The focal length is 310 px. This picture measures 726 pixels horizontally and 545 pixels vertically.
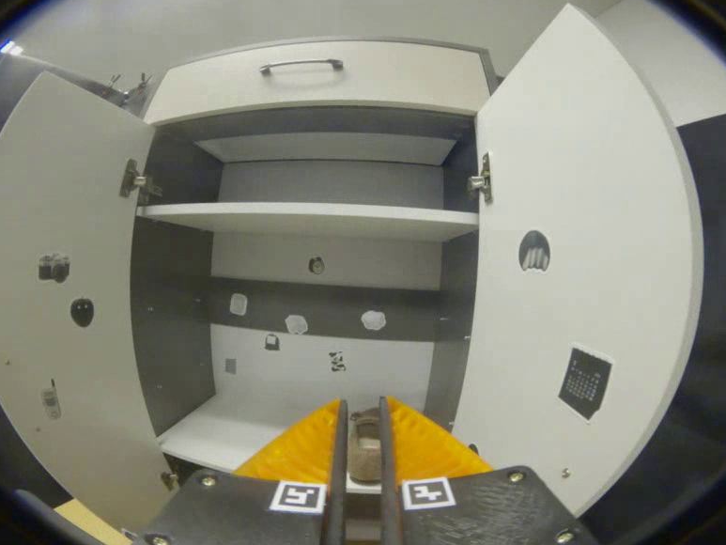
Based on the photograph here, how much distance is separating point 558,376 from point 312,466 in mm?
157

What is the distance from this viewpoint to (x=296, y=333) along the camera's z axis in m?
0.627

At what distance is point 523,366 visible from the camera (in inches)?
7.80

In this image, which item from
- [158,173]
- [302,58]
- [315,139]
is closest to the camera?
[302,58]

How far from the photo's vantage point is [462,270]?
439 mm

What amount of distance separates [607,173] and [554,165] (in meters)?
0.058

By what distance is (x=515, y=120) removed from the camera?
216 millimetres

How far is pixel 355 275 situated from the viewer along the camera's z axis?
2.047ft

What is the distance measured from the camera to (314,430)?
107 mm

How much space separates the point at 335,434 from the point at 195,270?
1.844 ft

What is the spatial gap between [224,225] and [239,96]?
0.256 metres

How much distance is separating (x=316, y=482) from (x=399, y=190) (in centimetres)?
60.5

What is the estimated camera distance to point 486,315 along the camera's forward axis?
29.0 centimetres

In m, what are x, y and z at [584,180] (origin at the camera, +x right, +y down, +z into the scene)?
(0.131, -0.061, 0.135)

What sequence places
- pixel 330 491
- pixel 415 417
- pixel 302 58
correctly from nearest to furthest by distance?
pixel 330 491 → pixel 415 417 → pixel 302 58

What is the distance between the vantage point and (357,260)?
0.624 metres

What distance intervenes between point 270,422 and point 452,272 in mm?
503

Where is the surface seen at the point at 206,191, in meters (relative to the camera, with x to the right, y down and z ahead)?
(-0.327, -0.193, 0.548)

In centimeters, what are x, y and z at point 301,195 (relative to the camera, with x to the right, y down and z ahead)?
(-13.1, -18.4, 61.0)

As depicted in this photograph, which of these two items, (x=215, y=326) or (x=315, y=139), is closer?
(x=315, y=139)

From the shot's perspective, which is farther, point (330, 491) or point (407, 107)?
point (407, 107)

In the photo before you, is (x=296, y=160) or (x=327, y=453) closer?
(x=327, y=453)

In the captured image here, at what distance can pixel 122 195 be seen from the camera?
11.77 inches
